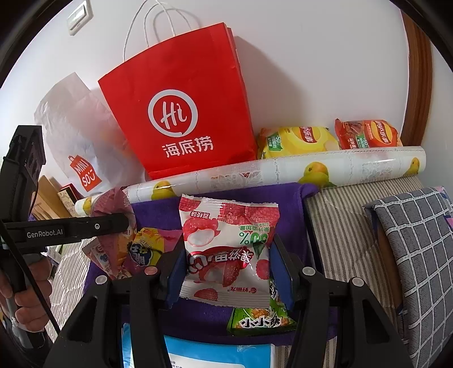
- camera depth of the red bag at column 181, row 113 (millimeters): 238
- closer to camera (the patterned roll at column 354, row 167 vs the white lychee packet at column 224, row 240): white lychee packet
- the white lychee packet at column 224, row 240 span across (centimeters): 5.0
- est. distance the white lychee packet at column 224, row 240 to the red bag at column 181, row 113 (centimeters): 21.5
